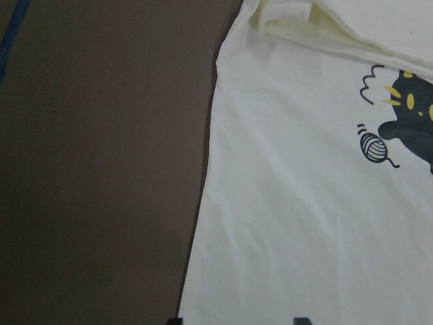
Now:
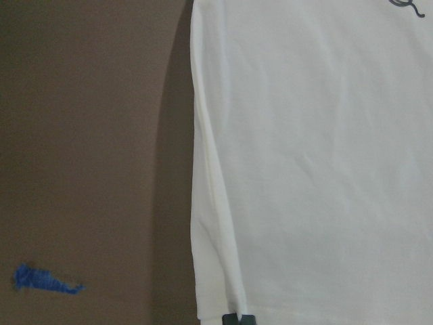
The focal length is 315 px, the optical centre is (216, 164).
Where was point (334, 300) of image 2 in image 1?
out of view
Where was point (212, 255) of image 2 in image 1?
out of view
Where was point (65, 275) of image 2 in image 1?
out of view
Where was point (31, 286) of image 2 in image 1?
out of view
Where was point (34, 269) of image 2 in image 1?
out of view
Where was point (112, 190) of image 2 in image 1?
out of view
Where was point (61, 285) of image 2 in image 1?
out of view
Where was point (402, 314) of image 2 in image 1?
out of view
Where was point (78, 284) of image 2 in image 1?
out of view
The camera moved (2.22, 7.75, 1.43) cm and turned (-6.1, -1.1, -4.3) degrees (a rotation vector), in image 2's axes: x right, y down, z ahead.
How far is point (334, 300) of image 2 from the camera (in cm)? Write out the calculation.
Same point in image 1: out of view, so can't triangulate
Depth ~ 22.2 cm
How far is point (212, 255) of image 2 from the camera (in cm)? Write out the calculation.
Same point in image 1: out of view, so can't triangulate
Depth ~ 18.0 cm
